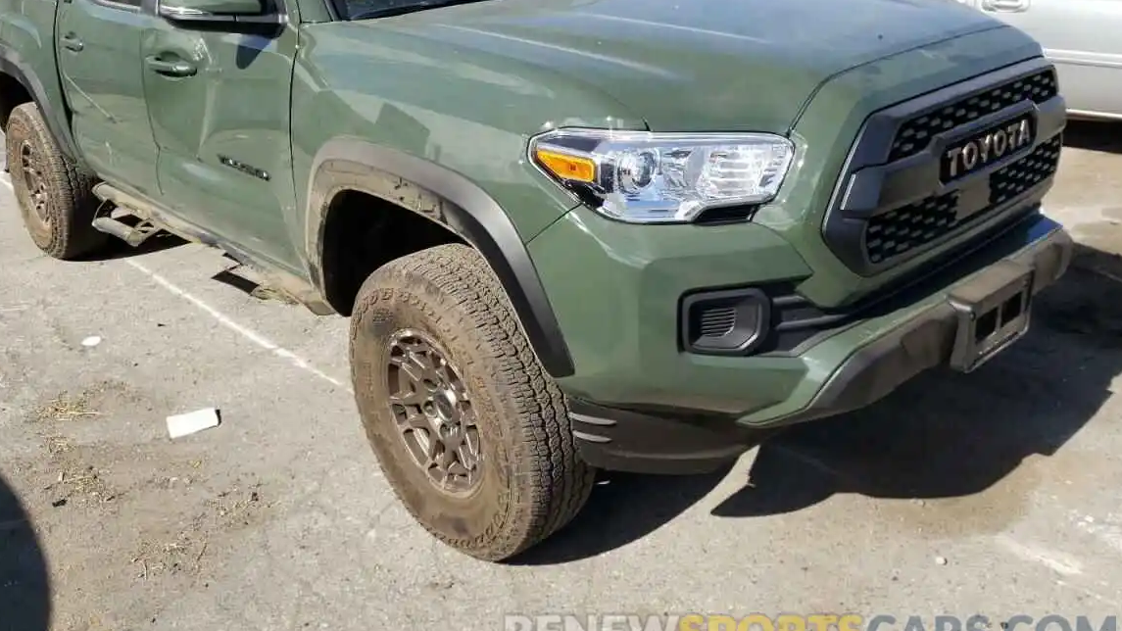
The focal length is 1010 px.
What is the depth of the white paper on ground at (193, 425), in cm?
382.4
